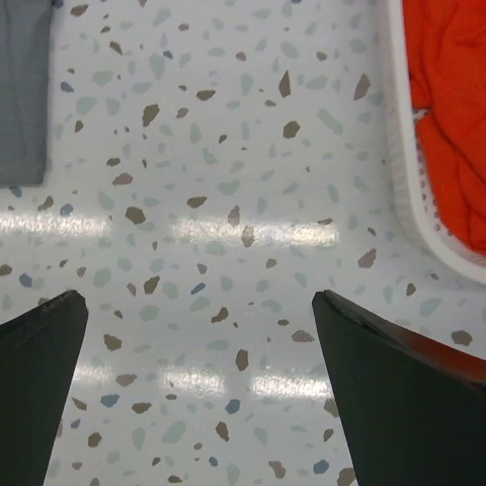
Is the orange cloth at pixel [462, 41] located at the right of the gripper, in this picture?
Yes.
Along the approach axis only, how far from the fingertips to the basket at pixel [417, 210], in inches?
5.1 inches or so.
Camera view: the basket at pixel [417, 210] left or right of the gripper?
Right, that's it.
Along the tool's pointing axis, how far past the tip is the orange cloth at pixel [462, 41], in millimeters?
Around 281 millimeters forward.
